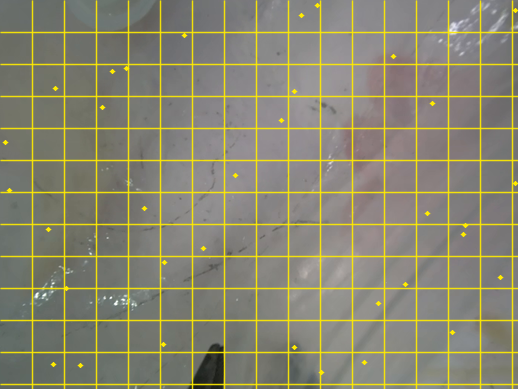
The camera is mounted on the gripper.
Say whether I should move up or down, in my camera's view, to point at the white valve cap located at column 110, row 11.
Go up to aim at the white valve cap located at column 110, row 11.
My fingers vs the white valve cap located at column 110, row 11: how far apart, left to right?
Close to 81 millimetres left.
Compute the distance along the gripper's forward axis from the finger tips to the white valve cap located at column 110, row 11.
Around 112 millimetres to go.
